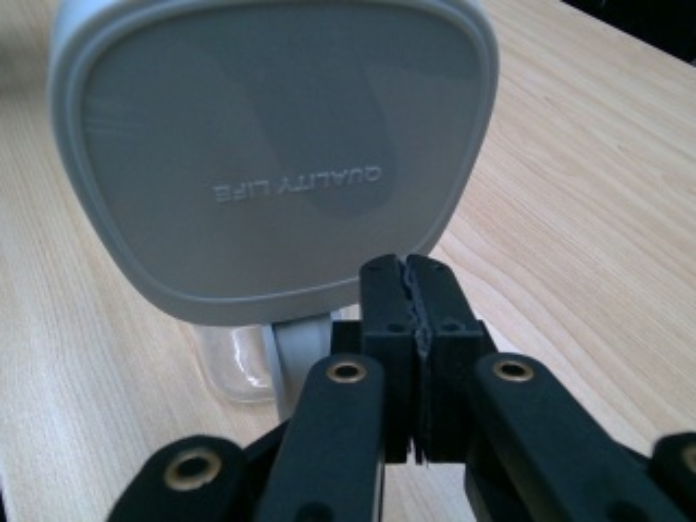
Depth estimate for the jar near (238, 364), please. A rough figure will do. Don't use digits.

twenty-two centimetres

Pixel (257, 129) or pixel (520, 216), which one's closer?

pixel (257, 129)

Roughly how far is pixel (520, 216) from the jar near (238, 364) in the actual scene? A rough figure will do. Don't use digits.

nineteen centimetres

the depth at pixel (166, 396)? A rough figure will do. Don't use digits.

twenty-one centimetres

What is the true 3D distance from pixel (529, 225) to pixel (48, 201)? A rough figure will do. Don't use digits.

twenty-nine centimetres

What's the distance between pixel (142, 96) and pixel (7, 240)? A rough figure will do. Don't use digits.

twenty-three centimetres

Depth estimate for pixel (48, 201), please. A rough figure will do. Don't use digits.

twenty-eight centimetres

